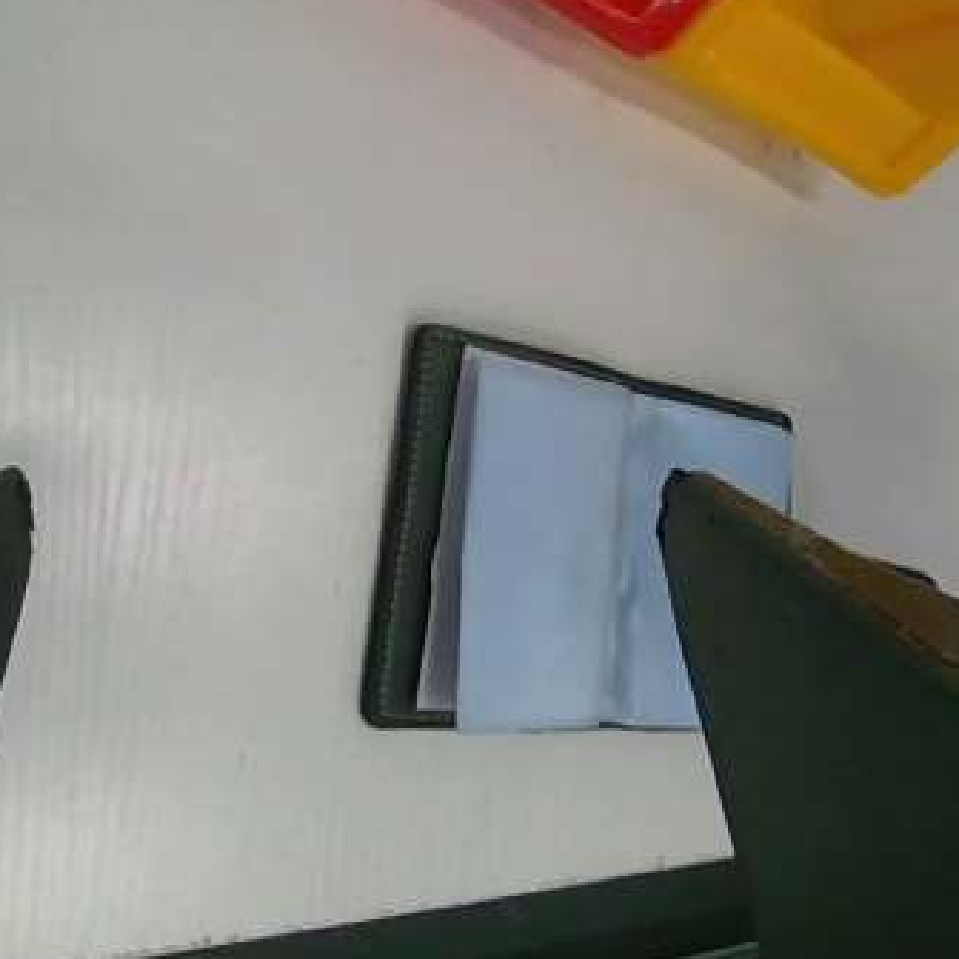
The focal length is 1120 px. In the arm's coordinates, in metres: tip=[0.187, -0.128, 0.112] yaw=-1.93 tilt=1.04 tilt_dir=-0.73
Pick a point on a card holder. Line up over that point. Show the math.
Card holder: at (435, 363)
Going straight down, the gripper lands at: (86, 464)
Gap right in the picture ≈ 0.088 m
Gap up in the picture ≈ 0.024 m
Picture right, in the arm's axes = (cos(yaw), sin(yaw)) = (cos(-1.93), sin(-1.93)) = (-0.352, -0.936)
Picture up, in the arm's axes = (-sin(yaw), cos(yaw)) = (0.936, -0.352)
Move = gap right · picture right + gap up · picture up = 0.088 · (-0.352, -0.936) + 0.024 · (0.936, -0.352) = (-0.009, -0.091) m
Goal = tip + move = (0.187, -0.128) + (-0.009, -0.091) = (0.178, -0.219) m
Length of the move = √((-0.009)² + (-0.091)²) = 0.091 m
Lined up to begin with (within 0.02 m)? 0.091 ≥ 0.02, so no
